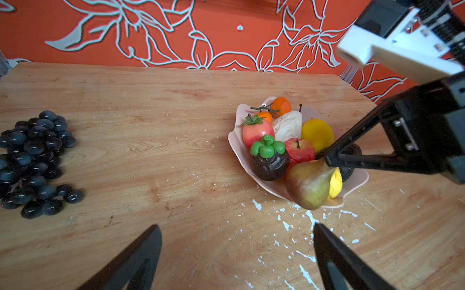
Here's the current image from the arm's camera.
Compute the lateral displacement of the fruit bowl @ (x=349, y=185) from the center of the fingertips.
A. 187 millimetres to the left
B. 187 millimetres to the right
B
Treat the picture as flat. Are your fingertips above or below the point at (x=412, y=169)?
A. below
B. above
A
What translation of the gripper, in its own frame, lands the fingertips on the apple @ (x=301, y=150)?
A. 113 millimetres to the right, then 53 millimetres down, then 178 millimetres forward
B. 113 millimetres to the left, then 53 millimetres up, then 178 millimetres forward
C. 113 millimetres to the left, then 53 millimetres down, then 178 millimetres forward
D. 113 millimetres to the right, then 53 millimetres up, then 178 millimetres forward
A
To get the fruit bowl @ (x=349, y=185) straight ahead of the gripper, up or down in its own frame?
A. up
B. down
B
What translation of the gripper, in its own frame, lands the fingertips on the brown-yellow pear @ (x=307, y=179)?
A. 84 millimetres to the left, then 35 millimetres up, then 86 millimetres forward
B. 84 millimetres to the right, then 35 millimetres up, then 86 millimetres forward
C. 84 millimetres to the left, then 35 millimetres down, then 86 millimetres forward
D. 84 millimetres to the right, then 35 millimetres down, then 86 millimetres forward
D
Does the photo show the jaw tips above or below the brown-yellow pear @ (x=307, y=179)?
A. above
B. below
B
